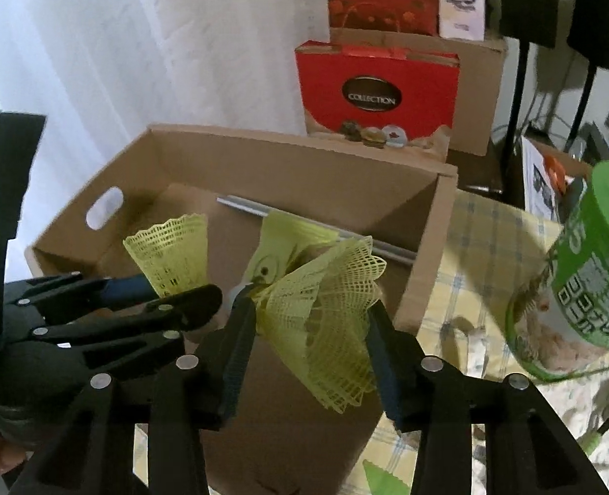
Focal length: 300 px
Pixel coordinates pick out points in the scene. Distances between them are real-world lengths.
(1) How much is the distance from pixel (69,271) to pixel (329,101)? A rough figure will do.
Solution: approximately 54cm
(2) How much is the distance from pixel (165,149) to pixel (331,47)? A rough figure will do.
Solution: approximately 38cm
(3) How much is the distance from pixel (266,364) to pixel (333,45)? A rough figure will do.
Solution: approximately 56cm
(4) Determine the additional camera distance of pixel (439,5) over pixel (69,271). A rough figure will do.
Solution: approximately 12cm
(5) Where along the depth axis is pixel (165,149), counting from the camera? A rough figure will do.
Solution: approximately 34cm
(6) Pixel (266,364) or pixel (333,45): which one is farther away from the camera?
Solution: pixel (333,45)
(7) what is distance of pixel (329,101) to the camera
A rough figure will do.
Solution: approximately 56cm
(8) distance from camera to pixel (331,47)? A rough figure will do.
Solution: approximately 49cm
